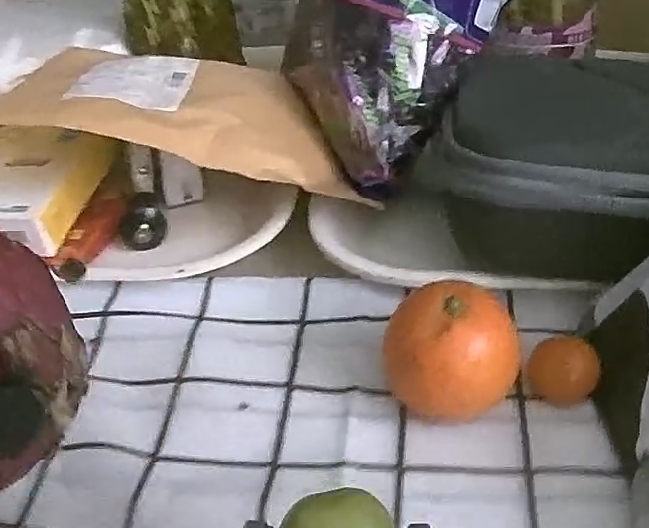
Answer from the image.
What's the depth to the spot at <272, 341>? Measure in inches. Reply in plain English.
Roughly 12.7 in.
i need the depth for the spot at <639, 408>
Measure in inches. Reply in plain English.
10.2 in, roughly.
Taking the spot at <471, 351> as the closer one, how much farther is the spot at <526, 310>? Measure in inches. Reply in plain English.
About 2.5 in further away.
